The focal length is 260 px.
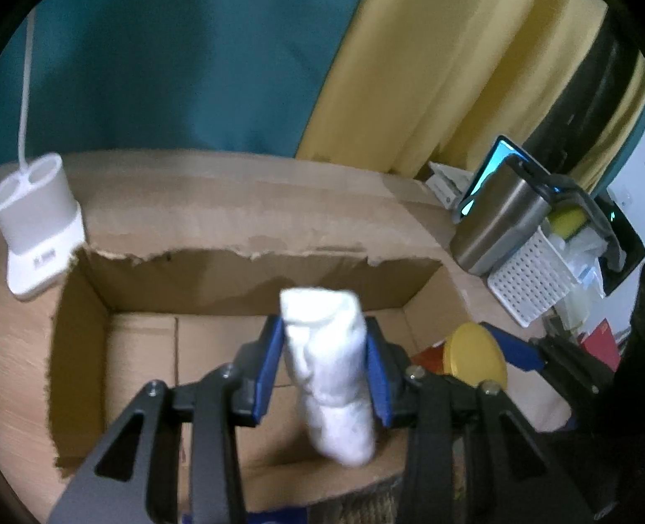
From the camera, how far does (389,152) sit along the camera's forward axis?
1.221 feet

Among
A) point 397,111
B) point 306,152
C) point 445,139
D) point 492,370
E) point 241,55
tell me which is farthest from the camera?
point 445,139

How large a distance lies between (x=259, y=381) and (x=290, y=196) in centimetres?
24.8

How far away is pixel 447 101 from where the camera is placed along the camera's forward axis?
310 millimetres

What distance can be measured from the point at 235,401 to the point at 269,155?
1.113ft

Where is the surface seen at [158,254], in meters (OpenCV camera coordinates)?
(-0.087, -0.004, 0.115)

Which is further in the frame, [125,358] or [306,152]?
[306,152]

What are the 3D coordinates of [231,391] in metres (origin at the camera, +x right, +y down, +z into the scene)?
(-0.028, 0.040, 0.068)

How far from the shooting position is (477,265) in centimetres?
29.6

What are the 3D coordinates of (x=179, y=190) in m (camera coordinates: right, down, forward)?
(-0.155, -0.077, 0.239)

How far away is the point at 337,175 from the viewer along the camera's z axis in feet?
1.175

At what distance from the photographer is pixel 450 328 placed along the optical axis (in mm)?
173

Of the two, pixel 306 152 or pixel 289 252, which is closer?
pixel 289 252

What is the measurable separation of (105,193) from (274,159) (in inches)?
9.08

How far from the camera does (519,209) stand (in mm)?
223

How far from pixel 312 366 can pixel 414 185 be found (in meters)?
0.411

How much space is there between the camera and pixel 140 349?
0.427 feet

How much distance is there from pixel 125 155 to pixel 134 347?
267 millimetres

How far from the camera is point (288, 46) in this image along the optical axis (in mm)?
207

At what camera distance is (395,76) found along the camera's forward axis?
251 mm

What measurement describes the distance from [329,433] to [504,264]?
12.35 inches

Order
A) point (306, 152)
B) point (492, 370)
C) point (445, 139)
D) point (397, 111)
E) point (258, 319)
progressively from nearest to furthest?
point (492, 370)
point (258, 319)
point (397, 111)
point (306, 152)
point (445, 139)

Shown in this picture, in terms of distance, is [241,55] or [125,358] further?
[241,55]
